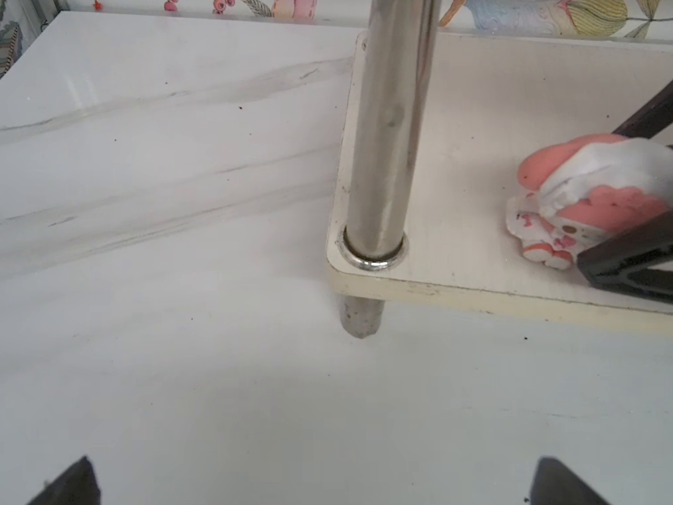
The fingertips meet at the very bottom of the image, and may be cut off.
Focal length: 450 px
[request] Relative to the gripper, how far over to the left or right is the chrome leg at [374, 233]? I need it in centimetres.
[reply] 2.3 cm right
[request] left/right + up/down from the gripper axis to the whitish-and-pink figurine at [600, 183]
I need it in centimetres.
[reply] 9.9 cm right, 3.2 cm up
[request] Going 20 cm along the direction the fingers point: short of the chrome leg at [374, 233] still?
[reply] nope
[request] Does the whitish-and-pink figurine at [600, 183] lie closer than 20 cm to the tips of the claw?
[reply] yep
